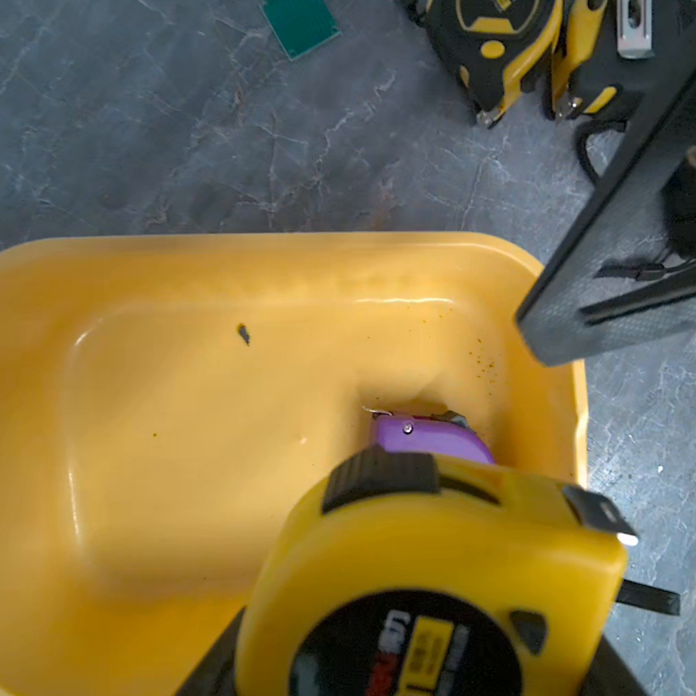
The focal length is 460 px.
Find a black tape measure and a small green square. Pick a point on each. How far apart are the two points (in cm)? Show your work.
Black tape measure: at (491, 16), depth ≈ 22.0 cm
Small green square: at (297, 14), depth ≈ 23.3 cm
Offset across the image ≈ 9.6 cm
Depth offset = 23.3 − 22.0 = 1.3 cm
Total distance = √(offset across the image² + depth offset²) = √(9.6² + 1.3²) = 9.7 cm
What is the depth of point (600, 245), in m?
0.110
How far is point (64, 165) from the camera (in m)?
0.219
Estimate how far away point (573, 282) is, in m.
0.115
